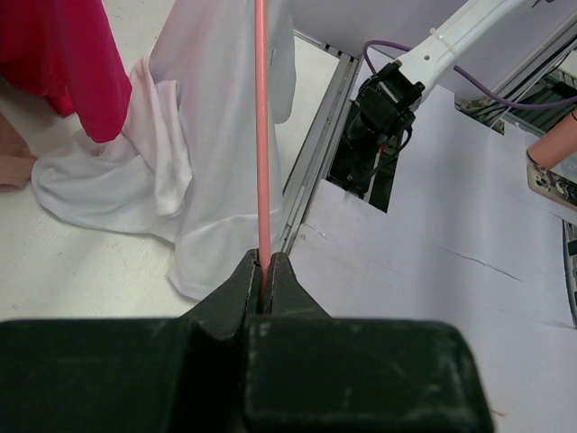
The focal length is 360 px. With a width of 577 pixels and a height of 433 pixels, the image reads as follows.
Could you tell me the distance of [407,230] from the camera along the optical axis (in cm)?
57.3

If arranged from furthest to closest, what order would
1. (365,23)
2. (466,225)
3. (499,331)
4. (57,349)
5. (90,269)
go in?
(365,23) → (466,225) → (499,331) → (90,269) → (57,349)

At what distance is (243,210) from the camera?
1.387ft

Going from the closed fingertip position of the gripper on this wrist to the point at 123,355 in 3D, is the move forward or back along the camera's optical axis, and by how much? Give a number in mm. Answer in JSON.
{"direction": "back", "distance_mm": 117}

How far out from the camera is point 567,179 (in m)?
0.760

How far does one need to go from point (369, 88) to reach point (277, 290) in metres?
0.465

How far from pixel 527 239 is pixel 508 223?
47 mm

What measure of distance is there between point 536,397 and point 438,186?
35.5cm

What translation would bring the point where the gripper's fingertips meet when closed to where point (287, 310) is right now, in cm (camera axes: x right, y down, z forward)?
(0.7, 0.5, -6.5)

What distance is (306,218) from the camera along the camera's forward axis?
0.514 meters

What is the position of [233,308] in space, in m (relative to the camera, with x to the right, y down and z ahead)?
(-0.012, 0.022, 0.087)

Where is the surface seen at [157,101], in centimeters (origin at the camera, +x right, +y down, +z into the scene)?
(-14.2, -13.5, 40.1)

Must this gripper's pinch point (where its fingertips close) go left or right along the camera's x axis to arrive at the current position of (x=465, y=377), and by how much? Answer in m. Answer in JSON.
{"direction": "right", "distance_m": 0.022}

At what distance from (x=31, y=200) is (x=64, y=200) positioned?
0.035m

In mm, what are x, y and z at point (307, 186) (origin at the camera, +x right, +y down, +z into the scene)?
(40, -52, 549)

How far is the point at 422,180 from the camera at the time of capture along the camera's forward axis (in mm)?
636

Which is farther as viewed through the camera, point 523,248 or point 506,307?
point 523,248

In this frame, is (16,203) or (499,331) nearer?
(16,203)

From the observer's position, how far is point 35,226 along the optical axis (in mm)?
398

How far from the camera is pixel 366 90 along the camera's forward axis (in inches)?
19.76

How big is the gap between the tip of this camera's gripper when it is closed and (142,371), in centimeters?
11.8

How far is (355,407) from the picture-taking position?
0.098 ft

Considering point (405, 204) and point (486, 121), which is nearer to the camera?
point (405, 204)

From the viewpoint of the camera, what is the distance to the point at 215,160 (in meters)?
0.385

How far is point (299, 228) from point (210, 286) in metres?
0.150

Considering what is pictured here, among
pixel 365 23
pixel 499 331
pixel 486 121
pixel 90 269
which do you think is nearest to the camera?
pixel 90 269

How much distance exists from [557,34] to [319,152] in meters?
0.479
